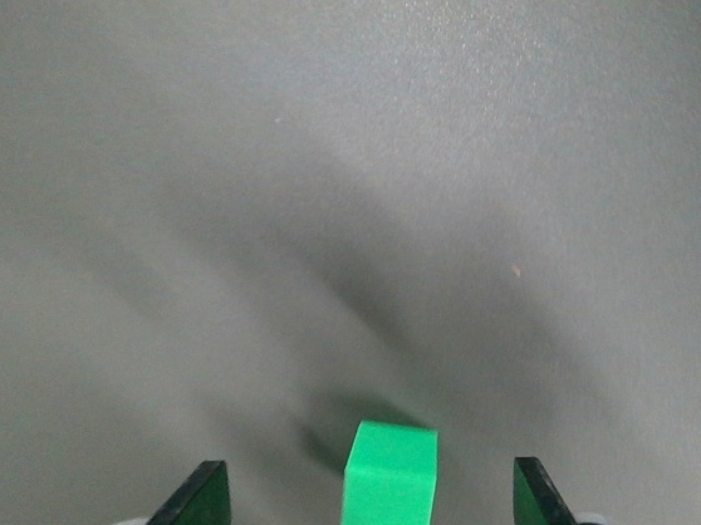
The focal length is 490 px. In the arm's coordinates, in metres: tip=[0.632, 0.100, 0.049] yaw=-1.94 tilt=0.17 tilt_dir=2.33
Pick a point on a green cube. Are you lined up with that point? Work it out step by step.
Green cube: at (390, 476)
Where the gripper would land: (386, 429)
Error right in the image ≈ 0.003 m
Error up in the image ≈ -0.007 m
Image right, in the arm's axes = (cos(yaw), sin(yaw)) = (cos(-1.94), sin(-1.94)) = (-0.361, -0.933)
Image up, in the arm's axes = (-sin(yaw), cos(yaw)) = (0.933, -0.361)
Move = error right × image right + error up × image up = 0.003 × (-0.361, -0.933) + (-0.007) × (0.933, -0.361) = (-0.008, 0.000) m
Goal = tip + move = (0.632, 0.100) + (-0.008, 0.000) = (0.624, 0.100) m
Distance to move = √((-0.008)² + 0.000²) = 0.008 m
Lined up (within 0.02 m)? 0.008 < 0.02, so yes
